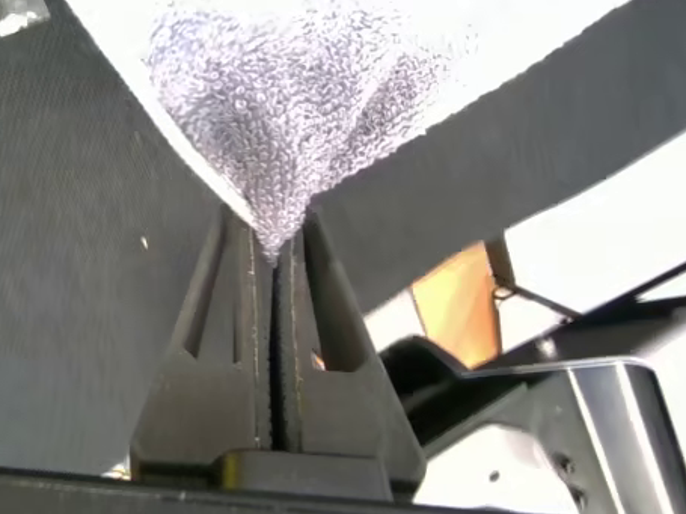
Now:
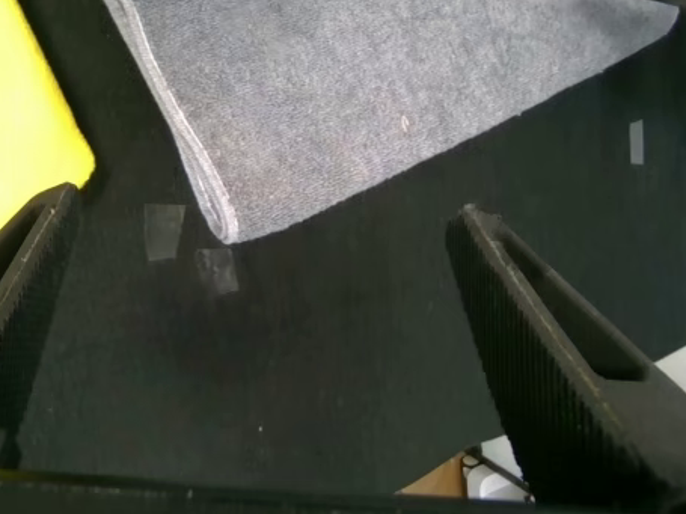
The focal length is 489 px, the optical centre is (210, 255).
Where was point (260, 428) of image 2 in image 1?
[141, 243]
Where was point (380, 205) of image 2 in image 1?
out of view
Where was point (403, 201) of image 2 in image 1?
out of view
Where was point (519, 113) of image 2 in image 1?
out of view
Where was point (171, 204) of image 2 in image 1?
out of view
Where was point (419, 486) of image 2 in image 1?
[403, 295]
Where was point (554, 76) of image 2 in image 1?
out of view
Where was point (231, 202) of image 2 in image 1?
out of view
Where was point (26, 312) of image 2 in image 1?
on the gripper
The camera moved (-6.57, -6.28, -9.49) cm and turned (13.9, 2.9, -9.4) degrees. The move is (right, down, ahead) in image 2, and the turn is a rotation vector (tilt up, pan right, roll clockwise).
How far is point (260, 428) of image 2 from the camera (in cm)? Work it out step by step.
Same point in image 1: (141, 243)
Lens distortion: small
Corrected for the turn = (141, 243) rotated by (-13.9, -2.9, 9.4) degrees = (107, 350)
Disparity in x = 107 - 260 = -153 px
Pixels from centre = 107 - 210 = -103 px
Depth = (focal length · move right - pixels from centre · move ahead) / disparity = (489 · (-6.57) - (-103) · (-9.49)) / (-153) = (-3212.73 - 977.47) / (-153) = -4190.2 / (-153) = 27.4 cm
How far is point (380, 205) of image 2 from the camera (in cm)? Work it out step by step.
Same point in image 1: out of view, so can't triangulate
Depth ≈ 28.5 cm
